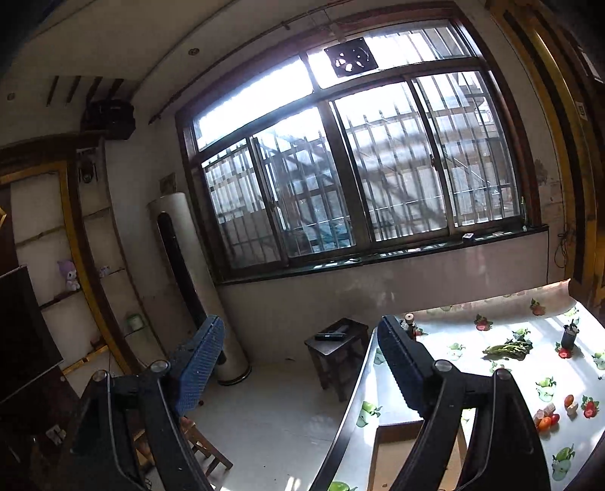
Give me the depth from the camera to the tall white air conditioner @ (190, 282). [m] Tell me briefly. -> 1.64 m, roughly.
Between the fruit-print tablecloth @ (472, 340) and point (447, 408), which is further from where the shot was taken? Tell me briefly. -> the fruit-print tablecloth @ (472, 340)
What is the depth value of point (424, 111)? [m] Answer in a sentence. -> I'd estimate 1.12 m.
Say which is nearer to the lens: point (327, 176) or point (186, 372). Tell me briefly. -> point (186, 372)
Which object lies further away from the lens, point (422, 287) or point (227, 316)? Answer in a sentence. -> Point (227, 316) sits farther back.
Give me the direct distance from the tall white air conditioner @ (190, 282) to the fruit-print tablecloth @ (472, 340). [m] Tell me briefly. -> ~1.78 m
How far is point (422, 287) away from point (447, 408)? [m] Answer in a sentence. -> I'd say 1.49 m.
